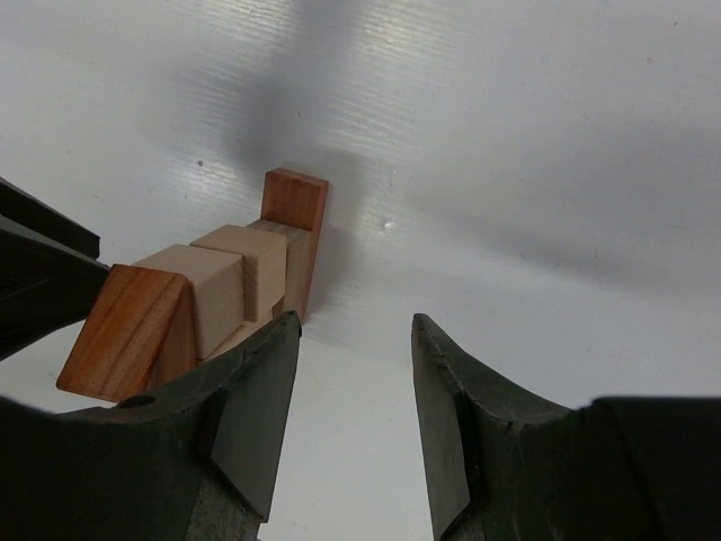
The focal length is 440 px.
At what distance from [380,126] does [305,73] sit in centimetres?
4.4

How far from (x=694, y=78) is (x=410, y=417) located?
22.1 cm

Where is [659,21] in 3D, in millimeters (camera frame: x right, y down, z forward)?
(116, -99, 175)

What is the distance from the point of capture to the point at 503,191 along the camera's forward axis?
212 millimetres

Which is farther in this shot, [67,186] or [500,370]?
[67,186]

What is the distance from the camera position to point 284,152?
0.23 metres

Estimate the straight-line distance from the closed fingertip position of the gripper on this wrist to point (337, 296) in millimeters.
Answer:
105

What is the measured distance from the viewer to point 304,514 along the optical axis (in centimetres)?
32.4

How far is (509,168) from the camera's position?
20.8 cm

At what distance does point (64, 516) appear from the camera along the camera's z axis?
0.140 ft

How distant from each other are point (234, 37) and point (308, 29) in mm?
38

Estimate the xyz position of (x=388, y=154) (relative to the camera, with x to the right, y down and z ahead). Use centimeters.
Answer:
(0.9, -5.6, 21.9)

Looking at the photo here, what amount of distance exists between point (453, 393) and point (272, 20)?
0.659 ft

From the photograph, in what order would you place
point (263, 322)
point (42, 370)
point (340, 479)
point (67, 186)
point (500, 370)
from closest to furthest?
point (263, 322) → point (500, 370) → point (67, 186) → point (340, 479) → point (42, 370)

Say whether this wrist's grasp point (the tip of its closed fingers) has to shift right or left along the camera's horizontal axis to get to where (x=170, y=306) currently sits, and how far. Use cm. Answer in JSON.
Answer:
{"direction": "left", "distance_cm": 5.8}

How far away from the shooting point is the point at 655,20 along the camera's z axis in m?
0.18

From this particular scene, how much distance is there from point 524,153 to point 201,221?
0.18 m

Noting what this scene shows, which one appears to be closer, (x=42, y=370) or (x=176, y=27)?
(x=176, y=27)

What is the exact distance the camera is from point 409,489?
0.29 metres

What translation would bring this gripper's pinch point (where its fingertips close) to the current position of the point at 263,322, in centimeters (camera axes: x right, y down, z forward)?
(-4.2, 0.6, 4.6)

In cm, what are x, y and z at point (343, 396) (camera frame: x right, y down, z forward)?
(-1.7, 8.0, 27.7)

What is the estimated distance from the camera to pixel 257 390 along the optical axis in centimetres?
9.8

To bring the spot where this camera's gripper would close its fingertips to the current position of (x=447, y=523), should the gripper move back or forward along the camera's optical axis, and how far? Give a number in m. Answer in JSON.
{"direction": "back", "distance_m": 0.068}

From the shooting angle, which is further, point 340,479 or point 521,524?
point 340,479

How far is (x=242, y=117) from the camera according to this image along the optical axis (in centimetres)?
22.9

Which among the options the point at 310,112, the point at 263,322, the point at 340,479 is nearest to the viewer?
the point at 263,322

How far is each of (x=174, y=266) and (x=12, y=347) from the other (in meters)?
0.06
